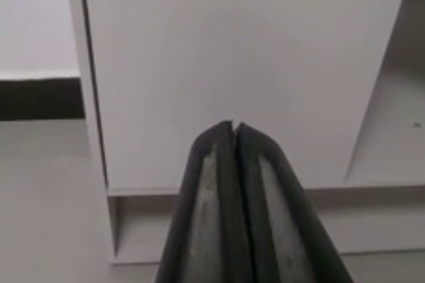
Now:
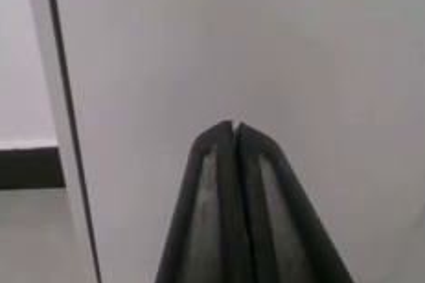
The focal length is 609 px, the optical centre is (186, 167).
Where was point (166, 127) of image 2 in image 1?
[163, 1]
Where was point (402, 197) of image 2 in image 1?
[356, 76]
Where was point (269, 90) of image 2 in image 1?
out of view
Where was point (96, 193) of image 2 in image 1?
[106, 65]
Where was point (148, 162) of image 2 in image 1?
[148, 35]
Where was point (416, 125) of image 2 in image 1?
[363, 5]
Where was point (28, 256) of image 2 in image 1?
[41, 173]
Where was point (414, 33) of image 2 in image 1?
out of view
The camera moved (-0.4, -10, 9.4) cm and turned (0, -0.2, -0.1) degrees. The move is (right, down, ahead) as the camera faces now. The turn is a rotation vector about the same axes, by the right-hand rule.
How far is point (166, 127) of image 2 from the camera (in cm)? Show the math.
In image 1: (163, 1)
Lens distortion: small
Without the rotation = (163, 1) rotated by (0, 0.2, 0.1) degrees = (165, 1)
Parallax in y = 1 - 127 = -126 px
Pixels from centre = 1 - 167 = -166 px
Depth = (focal length · move down - pixels from centre · move ahead) / parallax = (609 · (-10) - (-166) · 9.4) / (-126) = (-6090 - (-1560.4)) / (-126) = -4529.6 / (-126) = 35.9 cm
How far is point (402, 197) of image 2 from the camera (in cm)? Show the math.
In image 1: (356, 76)
Lens distortion: small
Without the rotation = (356, 76) rotated by (0, 0.2, 0.1) degrees = (358, 76)
Parallax in y = 76 - 197 = -121 px
Pixels from centre = 76 - 167 = -91 px
Depth = (focal length · move down - pixels from centre · move ahead) / parallax = (609 · (-10) - (-91) · 9.4) / (-121) = (-6090 - (-855.4)) / (-121) = -5234.6 / (-121) = 43.3 cm
